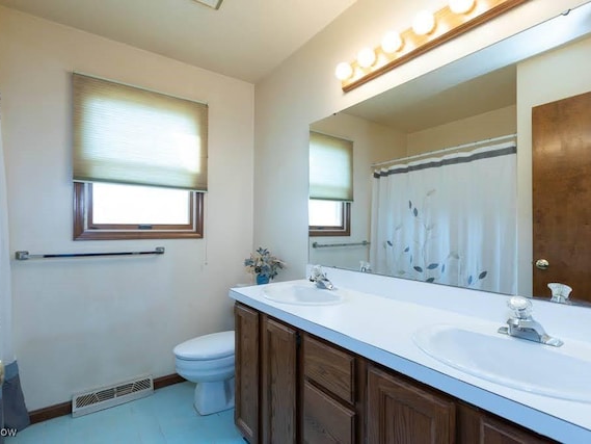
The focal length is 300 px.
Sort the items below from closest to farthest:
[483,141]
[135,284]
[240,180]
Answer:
[483,141] < [135,284] < [240,180]

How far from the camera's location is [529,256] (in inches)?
41.6

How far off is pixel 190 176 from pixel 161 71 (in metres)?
0.79

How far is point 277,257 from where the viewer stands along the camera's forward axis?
7.50ft

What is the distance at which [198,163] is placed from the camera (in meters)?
2.33

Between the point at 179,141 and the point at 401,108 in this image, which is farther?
the point at 179,141

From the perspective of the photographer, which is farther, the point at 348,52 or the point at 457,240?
the point at 348,52

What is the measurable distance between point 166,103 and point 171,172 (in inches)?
19.8

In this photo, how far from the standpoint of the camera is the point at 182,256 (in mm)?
2280

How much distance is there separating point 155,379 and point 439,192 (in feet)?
7.36

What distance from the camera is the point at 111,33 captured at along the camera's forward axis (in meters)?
1.95

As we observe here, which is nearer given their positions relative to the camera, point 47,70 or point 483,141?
point 483,141

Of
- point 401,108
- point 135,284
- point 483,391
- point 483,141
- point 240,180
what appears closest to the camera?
point 483,391

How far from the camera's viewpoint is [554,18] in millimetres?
996

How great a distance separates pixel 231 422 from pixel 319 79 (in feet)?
7.25

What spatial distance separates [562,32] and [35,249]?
268 cm

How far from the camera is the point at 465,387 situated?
679 mm

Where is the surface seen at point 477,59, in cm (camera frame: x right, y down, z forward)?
(72, -64, 120)

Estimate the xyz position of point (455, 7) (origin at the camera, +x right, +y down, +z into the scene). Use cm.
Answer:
(63, -85, 120)

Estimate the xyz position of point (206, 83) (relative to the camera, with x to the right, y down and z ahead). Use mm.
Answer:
(-716, -1105, 2403)

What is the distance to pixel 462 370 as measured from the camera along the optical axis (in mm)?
722

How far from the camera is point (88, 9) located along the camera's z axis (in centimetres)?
173

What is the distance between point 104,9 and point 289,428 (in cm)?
238
